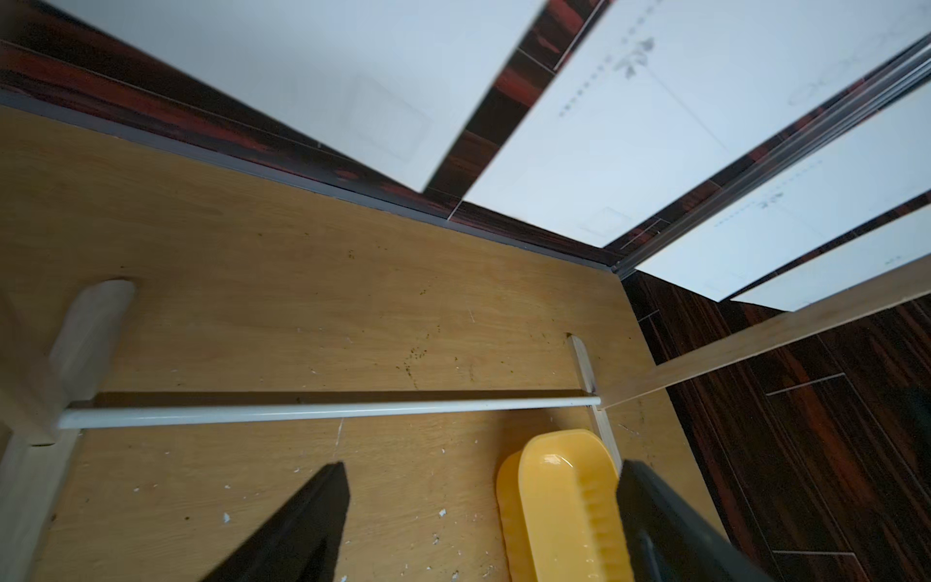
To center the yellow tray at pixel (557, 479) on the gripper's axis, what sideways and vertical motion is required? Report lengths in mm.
right by 108 and down by 315

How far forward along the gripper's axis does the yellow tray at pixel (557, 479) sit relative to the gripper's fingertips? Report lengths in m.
0.222

